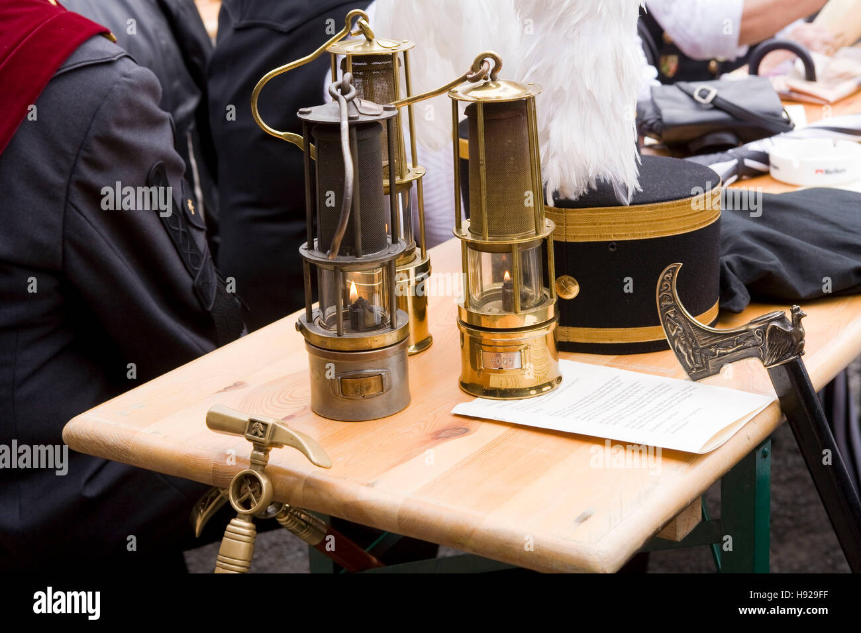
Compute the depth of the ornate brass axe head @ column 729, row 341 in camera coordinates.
It's 1.26 metres away.
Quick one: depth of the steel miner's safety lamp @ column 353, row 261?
1.19 metres.
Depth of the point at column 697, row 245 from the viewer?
1.35 metres from the camera.
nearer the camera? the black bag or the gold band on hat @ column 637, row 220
Closer: the gold band on hat
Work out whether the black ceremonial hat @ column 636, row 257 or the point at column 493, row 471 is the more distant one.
The black ceremonial hat @ column 636, row 257 is the more distant one.
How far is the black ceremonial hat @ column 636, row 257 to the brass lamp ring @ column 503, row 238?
approx 0.16 metres
